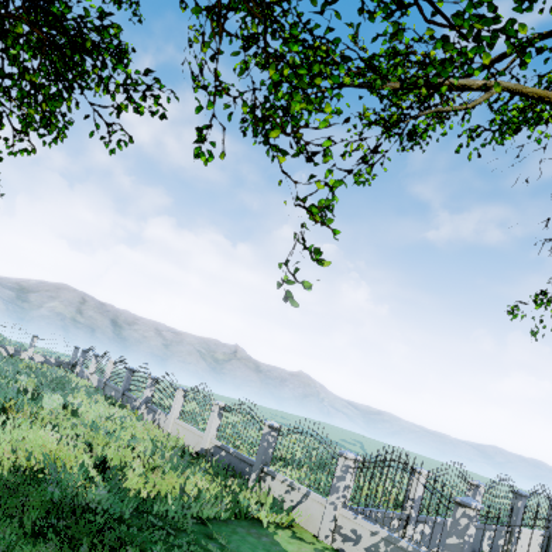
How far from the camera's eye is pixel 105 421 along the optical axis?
16200 mm

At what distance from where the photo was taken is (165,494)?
9726 mm

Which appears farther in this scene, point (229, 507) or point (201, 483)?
point (201, 483)

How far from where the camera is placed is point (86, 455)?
1094 centimetres

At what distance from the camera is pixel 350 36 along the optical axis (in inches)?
746

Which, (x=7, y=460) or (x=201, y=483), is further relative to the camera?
(x=201, y=483)

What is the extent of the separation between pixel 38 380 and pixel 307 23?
68.9 ft

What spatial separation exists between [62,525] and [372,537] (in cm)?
688

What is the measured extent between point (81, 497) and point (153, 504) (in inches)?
81.3

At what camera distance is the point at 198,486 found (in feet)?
34.2

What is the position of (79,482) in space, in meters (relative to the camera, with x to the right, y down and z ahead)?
(-4.23, 4.46, 8.74)

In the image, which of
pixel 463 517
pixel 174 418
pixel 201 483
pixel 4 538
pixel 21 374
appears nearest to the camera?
pixel 4 538

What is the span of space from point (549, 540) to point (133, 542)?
59.8 feet

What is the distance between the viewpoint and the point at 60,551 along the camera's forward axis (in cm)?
603

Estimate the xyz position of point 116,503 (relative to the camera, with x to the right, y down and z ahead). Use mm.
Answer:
(-3449, 4932, 8784)

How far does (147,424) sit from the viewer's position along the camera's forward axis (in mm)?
18575

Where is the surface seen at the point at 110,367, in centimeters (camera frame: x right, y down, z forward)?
(-1030, 584, 2635)

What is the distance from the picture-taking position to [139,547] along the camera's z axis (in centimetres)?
687

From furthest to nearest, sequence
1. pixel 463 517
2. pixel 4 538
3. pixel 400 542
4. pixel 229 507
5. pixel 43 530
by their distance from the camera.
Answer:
1. pixel 229 507
2. pixel 400 542
3. pixel 463 517
4. pixel 43 530
5. pixel 4 538

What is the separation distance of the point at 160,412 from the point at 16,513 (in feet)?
42.4

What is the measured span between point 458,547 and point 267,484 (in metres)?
5.94

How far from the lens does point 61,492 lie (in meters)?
7.44
